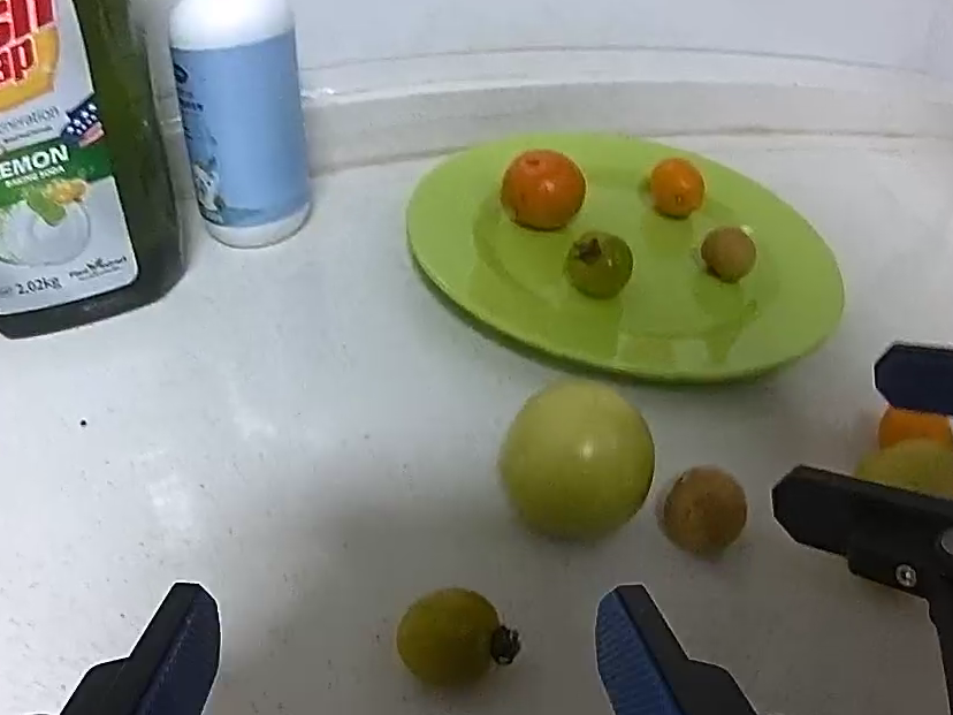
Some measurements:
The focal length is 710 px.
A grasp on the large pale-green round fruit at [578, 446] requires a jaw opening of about 48 millimeters.
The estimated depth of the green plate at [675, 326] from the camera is 296 millimeters.
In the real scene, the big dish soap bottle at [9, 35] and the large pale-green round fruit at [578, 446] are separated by 252 millimeters, point to point.
